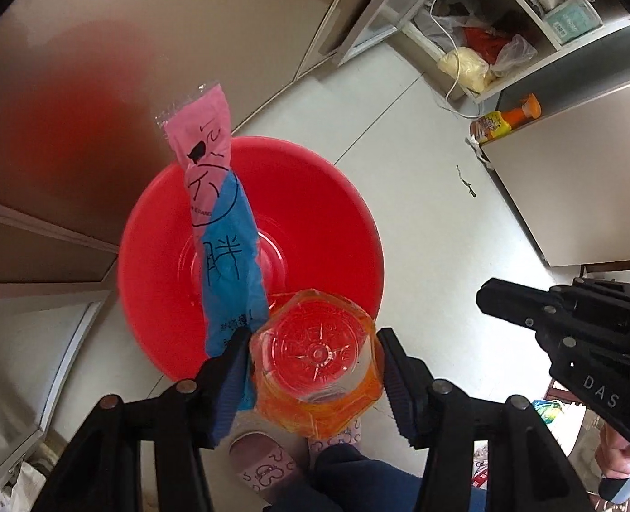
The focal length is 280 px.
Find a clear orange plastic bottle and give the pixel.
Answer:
(317, 354)

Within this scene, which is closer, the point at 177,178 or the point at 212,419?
the point at 212,419

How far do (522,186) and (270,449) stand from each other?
87.1 cm

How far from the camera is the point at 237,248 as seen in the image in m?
0.118

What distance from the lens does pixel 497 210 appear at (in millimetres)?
662

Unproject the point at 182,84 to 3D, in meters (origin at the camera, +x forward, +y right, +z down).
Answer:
(0.181, -0.111, -0.145)

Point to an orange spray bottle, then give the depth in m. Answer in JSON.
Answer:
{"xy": [507, 120], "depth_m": 0.531}

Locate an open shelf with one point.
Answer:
(480, 45)

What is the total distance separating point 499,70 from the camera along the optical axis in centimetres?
45.8

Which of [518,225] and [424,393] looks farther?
[518,225]

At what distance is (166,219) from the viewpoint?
210 millimetres

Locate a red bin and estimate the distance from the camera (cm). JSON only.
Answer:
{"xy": [330, 181], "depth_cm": 22.9}

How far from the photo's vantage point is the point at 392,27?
484 millimetres

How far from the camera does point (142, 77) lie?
13.1 cm

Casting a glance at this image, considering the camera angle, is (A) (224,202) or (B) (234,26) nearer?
(A) (224,202)

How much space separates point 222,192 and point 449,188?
2.014 feet

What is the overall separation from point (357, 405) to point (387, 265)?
0.439 m

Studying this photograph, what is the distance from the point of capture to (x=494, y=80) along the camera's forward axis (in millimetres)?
492

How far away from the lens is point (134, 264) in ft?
0.597

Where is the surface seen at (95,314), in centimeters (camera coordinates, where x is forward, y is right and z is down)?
(29.1, -30.5, 8.1)

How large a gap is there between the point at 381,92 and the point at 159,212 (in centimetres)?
57.4
